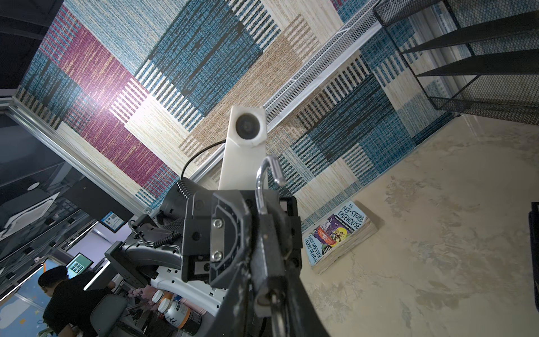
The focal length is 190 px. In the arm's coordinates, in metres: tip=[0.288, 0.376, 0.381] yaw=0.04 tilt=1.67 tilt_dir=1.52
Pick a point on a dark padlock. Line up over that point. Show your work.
Dark padlock: at (264, 256)
Spot straight below the gripper: (264, 274)
Offset right in the image ≈ 0.014 m
Offset up in the image ≈ -0.011 m (measured parallel to the ground, though from here the point appears above the landing spot)
Image right, in the arm's axes = (cos(yaw), sin(yaw)) = (cos(0.04), sin(0.04)) = (0.999, 0.040)
Image up, in the arm's axes = (-sin(yaw), cos(yaw)) = (-0.040, 0.999)
Move = offset right × image right + offset up × image up = 0.014 × (0.999, 0.040) + (-0.011) × (-0.040, 0.999) = (0.014, -0.010) m
New position = tip + move = (0.288, 0.376) + (0.014, -0.010) = (0.302, 0.366) m
Length of the move = √(0.014² + (-0.010)²) = 0.017 m
Lined up to begin with (within 0.02 m)? 0.017 < 0.02, so yes
